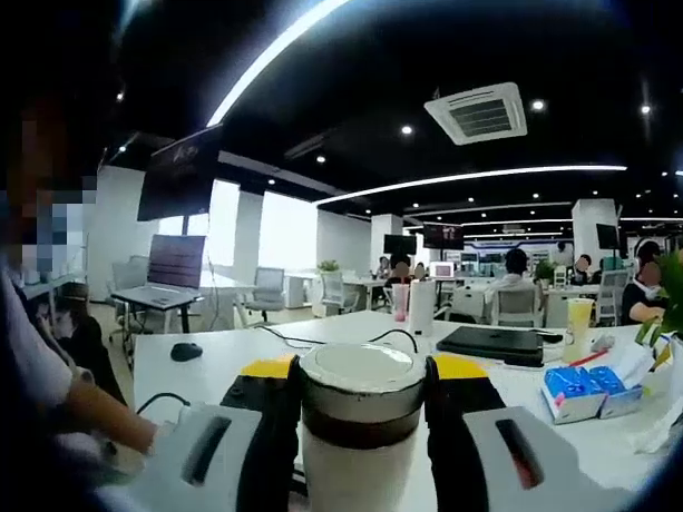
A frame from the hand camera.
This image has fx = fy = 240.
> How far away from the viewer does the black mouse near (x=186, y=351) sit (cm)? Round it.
About 48 cm
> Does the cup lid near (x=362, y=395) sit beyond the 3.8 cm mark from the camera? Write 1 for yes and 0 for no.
1
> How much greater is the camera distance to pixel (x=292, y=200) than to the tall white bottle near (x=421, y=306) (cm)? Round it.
About 475 cm
